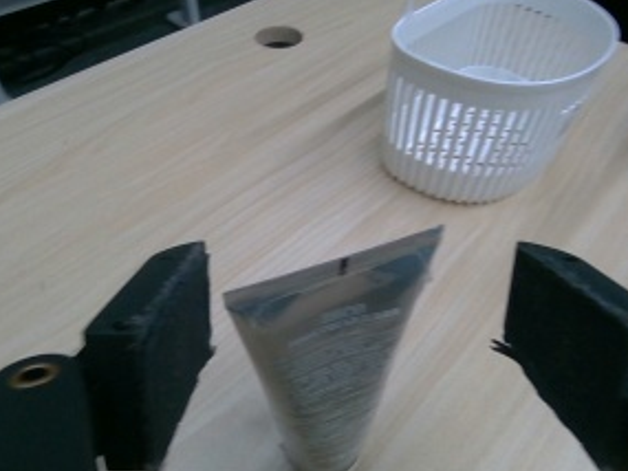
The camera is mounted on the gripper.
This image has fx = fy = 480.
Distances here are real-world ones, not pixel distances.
Prompt: The spot at pixel (58, 14) from the spot at pixel (80, 194), distance? Roughly is fine.
Response: Around 189 centimeters.

Prompt: Which one is closer up, the spot at pixel (377, 269) or the spot at pixel (488, 49)?
Response: I'd say the spot at pixel (377, 269).

Prompt: What's the camera depth reading for the spot at pixel (329, 357)? Roughly is fine.
Response: Its depth is about 14 centimeters.

